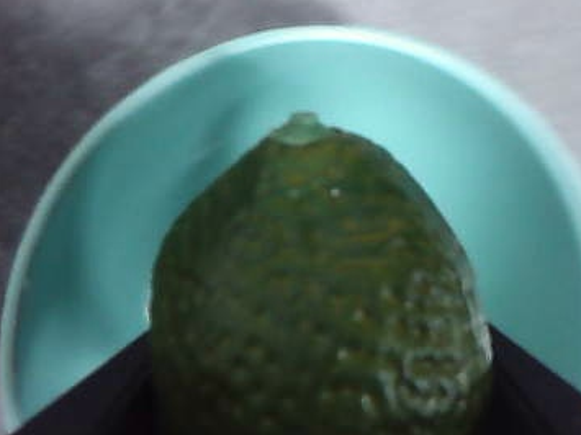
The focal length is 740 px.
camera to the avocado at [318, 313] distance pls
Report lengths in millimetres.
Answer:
Looks like 87 mm.
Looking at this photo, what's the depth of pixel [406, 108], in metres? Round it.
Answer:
Around 0.16 m.
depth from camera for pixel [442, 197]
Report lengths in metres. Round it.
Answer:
Roughly 0.18 m.
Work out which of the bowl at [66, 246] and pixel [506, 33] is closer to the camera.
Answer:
The bowl at [66, 246] sits closer.
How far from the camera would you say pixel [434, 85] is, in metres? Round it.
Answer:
Around 0.15 m.
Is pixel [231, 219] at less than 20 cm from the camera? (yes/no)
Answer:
Yes
